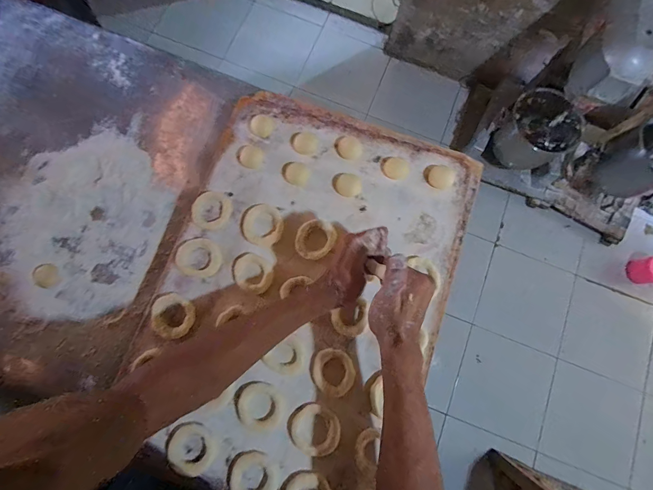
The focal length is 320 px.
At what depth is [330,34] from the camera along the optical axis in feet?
5.731

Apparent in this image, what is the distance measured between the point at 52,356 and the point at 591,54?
1.590 m

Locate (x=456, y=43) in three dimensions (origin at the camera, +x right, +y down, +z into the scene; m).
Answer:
(0.618, -0.956, 1.533)

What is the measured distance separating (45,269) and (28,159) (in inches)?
8.14

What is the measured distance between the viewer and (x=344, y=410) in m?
0.450

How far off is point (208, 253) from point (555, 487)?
152.9 cm

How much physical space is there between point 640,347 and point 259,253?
1.771 metres

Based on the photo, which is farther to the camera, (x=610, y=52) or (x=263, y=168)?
(x=610, y=52)

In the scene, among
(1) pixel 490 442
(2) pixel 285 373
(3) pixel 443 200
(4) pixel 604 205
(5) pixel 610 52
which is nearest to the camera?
(2) pixel 285 373

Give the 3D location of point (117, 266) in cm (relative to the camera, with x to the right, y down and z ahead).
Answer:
(-35.5, 3.6, 55.1)

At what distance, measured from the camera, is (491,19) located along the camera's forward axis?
1401 mm

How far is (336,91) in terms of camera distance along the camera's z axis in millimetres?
1650

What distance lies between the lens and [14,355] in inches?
21.01

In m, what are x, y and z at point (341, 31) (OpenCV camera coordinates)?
(0.081, -1.149, 1.743)

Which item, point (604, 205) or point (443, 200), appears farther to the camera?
point (604, 205)

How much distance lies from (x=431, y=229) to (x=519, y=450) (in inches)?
51.64

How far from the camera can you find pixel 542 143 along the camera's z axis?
4.470 ft

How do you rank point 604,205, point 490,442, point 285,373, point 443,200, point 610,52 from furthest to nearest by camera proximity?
point 604,205, point 490,442, point 610,52, point 443,200, point 285,373

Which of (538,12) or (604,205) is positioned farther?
(604,205)

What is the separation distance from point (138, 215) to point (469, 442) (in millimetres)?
1451

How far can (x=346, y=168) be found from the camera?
530mm

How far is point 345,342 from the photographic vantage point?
1.535 ft

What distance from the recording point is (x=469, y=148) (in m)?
1.453
